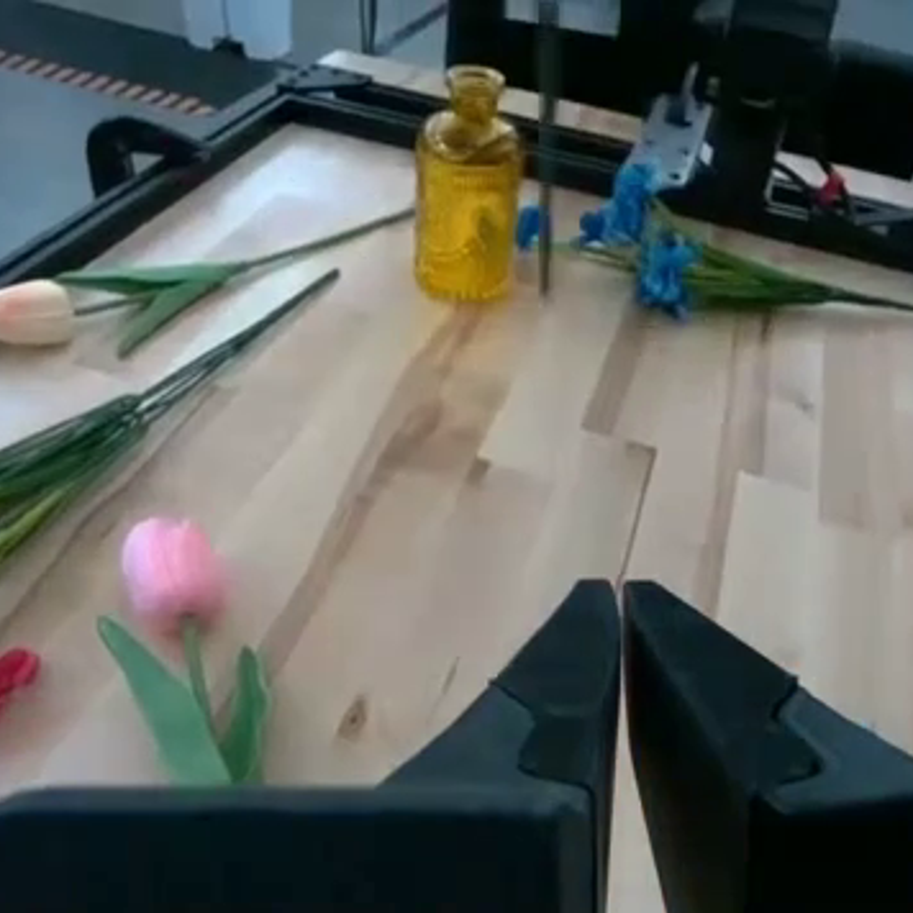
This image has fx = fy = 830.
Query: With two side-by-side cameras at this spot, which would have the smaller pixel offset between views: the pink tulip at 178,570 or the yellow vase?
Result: the yellow vase
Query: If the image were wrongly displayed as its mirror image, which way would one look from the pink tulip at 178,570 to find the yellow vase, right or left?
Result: left
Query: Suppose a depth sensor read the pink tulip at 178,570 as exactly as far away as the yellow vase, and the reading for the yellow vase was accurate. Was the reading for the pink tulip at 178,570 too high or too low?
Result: too high
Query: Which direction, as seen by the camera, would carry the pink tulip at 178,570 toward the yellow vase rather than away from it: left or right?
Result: right
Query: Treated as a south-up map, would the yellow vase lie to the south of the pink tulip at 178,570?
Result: yes
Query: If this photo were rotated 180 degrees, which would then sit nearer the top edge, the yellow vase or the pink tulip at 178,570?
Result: the pink tulip
